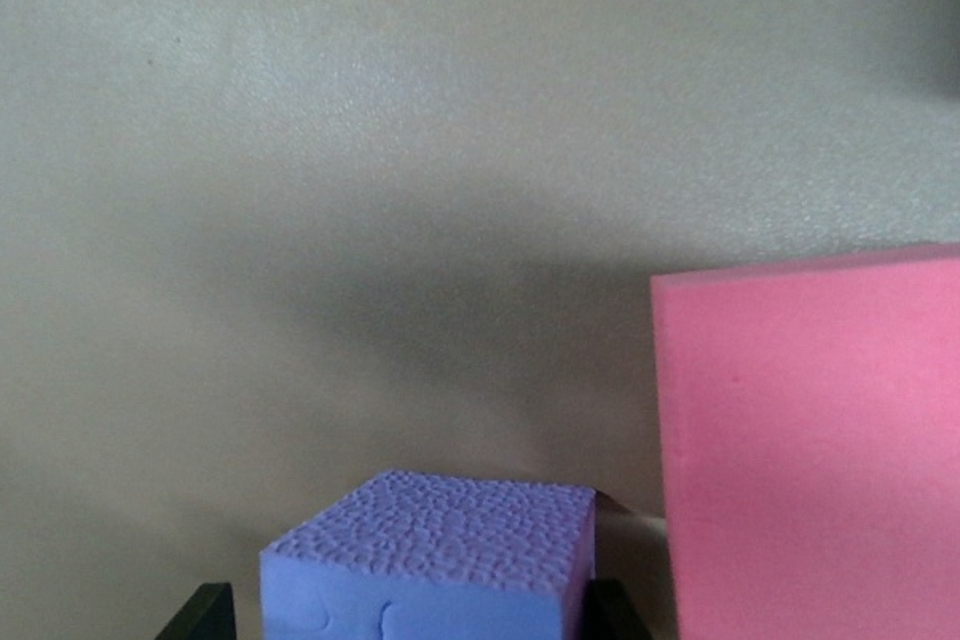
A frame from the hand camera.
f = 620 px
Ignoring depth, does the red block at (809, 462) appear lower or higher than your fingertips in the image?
Higher
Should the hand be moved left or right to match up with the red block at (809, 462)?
Right
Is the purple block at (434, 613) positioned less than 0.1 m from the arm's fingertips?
Yes
